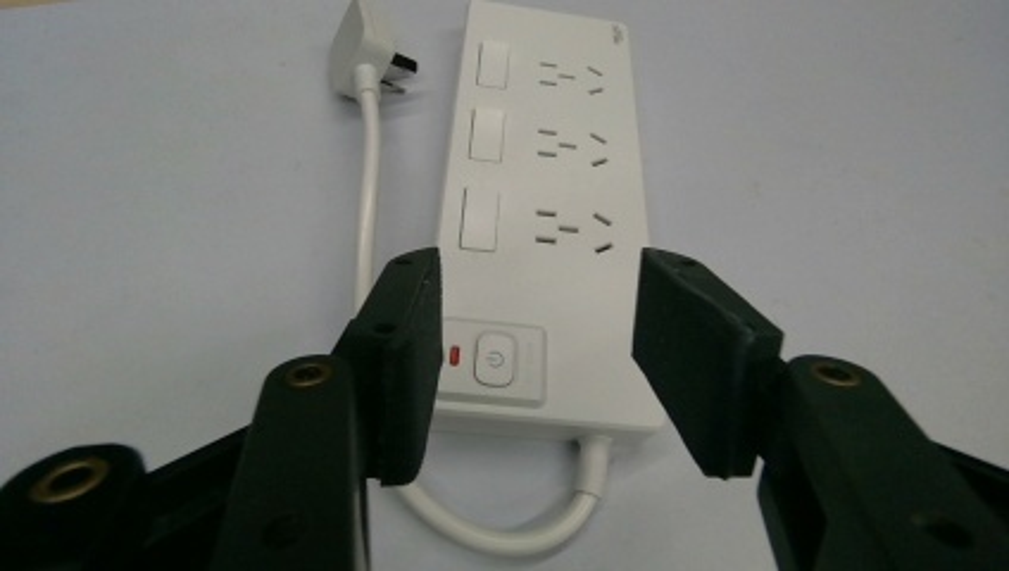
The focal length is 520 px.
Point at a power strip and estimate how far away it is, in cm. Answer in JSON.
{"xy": [543, 222], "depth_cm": 20.7}
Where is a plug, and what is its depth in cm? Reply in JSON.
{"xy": [362, 41], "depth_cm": 22.9}
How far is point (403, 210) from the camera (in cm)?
23.0
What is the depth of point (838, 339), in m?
0.229
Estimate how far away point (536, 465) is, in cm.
18.7
